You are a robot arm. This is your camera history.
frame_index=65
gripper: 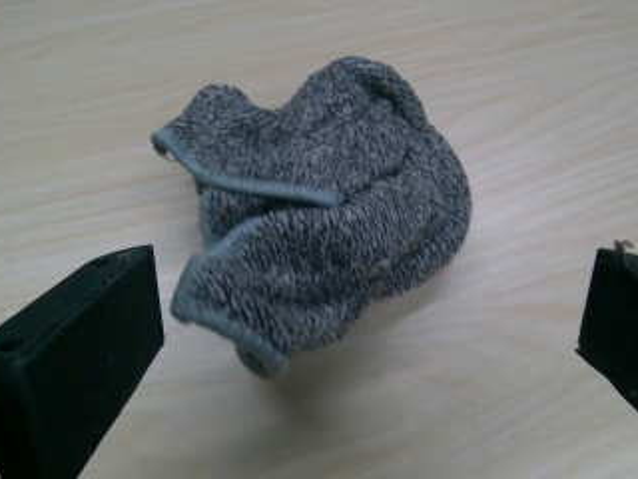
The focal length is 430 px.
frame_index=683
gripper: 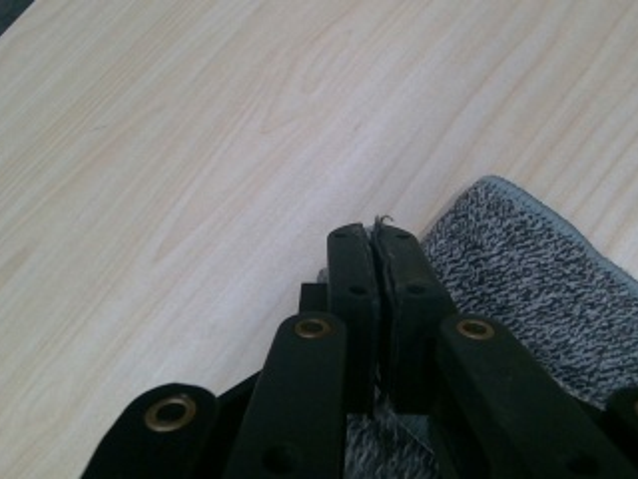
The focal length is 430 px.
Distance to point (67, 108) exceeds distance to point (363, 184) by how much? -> Point (67, 108) sits 4.5cm further back.
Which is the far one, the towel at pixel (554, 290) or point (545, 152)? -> Point (545, 152) lies farther out.
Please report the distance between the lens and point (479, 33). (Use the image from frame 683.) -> Around 18.6cm.
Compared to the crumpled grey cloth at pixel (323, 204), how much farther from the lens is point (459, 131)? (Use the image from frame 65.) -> Something like 8.4cm.
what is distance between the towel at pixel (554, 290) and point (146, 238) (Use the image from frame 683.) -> Roughly 16.5cm.
